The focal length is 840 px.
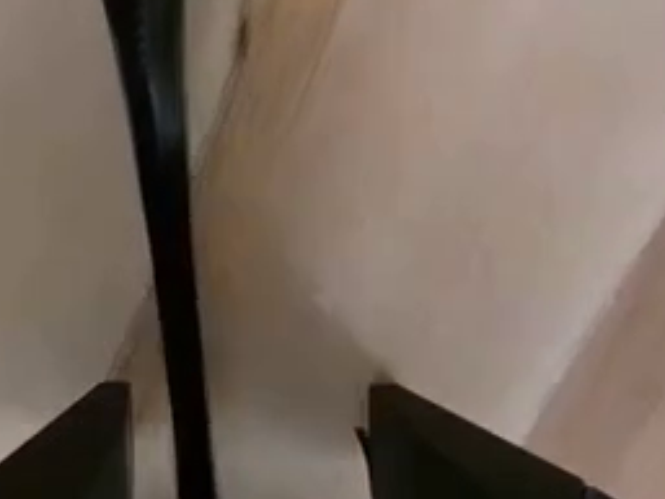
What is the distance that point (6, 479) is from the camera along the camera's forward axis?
0.235ft

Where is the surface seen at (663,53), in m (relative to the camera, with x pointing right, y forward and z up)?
(0.035, 0.098, 0.021)

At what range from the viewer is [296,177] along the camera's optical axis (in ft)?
0.33

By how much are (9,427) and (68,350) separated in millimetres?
15

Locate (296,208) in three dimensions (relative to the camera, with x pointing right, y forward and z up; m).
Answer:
(-0.005, 0.100, 0.005)

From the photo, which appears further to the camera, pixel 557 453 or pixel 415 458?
pixel 557 453

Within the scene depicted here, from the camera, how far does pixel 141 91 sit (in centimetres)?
9.5

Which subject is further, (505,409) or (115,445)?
(505,409)

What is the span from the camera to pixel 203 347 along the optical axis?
10.5cm

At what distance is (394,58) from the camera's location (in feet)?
0.32

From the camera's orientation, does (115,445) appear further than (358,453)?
No

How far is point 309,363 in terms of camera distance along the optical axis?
0.11 meters

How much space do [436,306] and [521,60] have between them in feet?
0.10

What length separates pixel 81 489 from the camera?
0.232 feet

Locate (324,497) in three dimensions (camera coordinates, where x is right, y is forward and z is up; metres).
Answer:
(-0.001, 0.112, -0.033)

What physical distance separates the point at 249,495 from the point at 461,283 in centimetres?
4.0

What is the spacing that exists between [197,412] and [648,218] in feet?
0.19

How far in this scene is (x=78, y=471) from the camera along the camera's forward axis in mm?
74

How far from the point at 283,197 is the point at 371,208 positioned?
0.41 inches

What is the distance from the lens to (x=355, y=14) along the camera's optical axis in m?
0.09

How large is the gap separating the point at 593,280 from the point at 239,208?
4.2 centimetres
